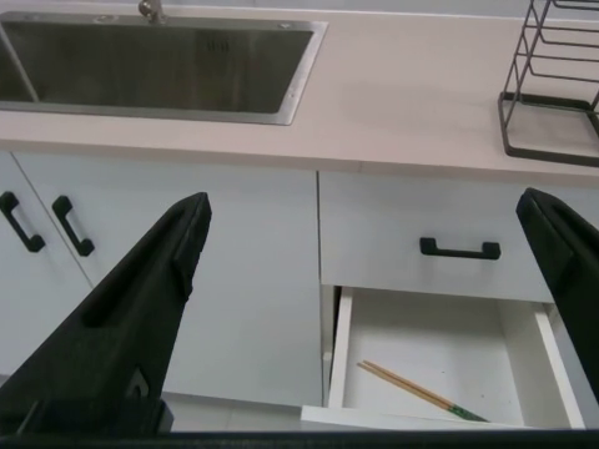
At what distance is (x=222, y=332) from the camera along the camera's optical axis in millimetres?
729

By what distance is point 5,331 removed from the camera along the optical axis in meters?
0.85

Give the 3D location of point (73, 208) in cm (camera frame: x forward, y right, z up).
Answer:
(59.1, -30.8, 2.1)

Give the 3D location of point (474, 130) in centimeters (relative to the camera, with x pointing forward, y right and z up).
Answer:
(48.5, 21.5, 11.6)

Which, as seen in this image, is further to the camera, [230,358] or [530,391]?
[230,358]

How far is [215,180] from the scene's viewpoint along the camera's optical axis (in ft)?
1.67

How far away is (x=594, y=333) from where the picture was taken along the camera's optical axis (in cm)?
8.8

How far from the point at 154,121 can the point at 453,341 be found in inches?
23.70

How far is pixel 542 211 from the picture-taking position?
113 mm

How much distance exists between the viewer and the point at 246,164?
0.47 meters

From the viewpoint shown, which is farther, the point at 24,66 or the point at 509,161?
the point at 24,66

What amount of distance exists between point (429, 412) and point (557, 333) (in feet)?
0.79

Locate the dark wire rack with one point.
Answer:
[589,75]

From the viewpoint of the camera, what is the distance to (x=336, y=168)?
45.1 cm

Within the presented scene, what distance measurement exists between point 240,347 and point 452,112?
53.4 cm

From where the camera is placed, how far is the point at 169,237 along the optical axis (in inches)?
4.32

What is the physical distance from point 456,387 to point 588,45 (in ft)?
2.14

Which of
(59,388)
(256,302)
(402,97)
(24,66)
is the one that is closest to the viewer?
(59,388)
